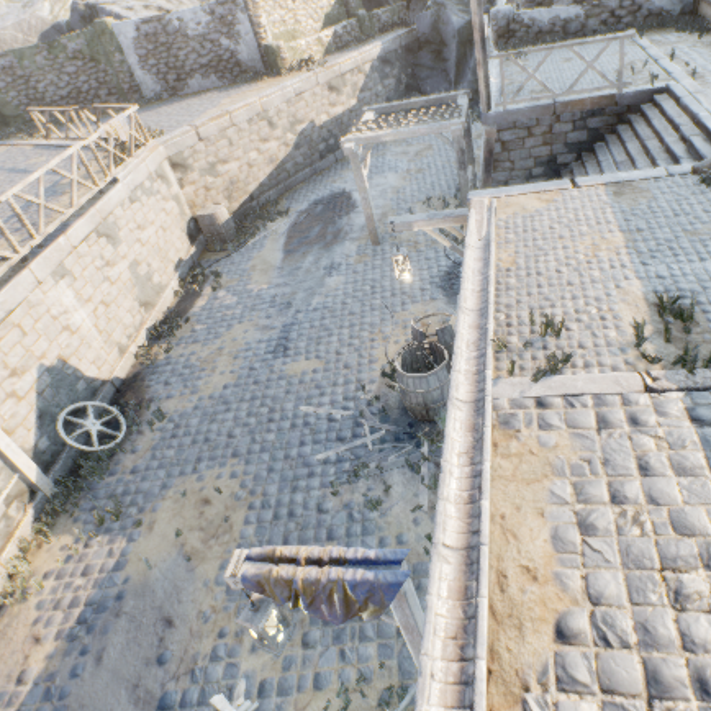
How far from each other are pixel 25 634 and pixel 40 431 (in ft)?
11.7

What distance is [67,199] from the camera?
1403 cm

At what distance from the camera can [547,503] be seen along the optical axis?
154 inches

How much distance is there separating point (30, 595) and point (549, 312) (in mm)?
8872

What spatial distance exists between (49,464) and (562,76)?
14.6m

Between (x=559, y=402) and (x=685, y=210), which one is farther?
(x=685, y=210)

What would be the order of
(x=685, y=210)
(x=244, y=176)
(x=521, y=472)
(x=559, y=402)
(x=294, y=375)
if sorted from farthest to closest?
(x=244, y=176) → (x=294, y=375) → (x=685, y=210) → (x=559, y=402) → (x=521, y=472)

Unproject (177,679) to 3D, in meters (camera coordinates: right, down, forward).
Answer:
(-2.22, 4.14, 7.15)

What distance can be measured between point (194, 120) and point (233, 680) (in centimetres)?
1727

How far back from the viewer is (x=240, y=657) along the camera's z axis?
23.3 ft

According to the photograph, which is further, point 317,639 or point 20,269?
point 20,269

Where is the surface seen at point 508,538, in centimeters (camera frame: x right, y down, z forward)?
(114, 134, 379)

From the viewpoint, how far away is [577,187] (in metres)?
7.88

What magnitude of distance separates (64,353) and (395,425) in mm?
6980

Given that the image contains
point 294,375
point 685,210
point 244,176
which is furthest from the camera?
point 244,176

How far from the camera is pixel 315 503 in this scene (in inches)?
342

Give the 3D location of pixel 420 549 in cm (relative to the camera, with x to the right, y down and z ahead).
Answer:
(97, 277, 753)

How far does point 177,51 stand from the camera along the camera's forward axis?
22563 millimetres

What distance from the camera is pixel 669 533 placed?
347 cm

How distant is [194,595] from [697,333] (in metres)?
7.48

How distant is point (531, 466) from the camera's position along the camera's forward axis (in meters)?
4.20

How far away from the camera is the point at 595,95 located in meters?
11.0

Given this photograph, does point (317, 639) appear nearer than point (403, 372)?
Yes
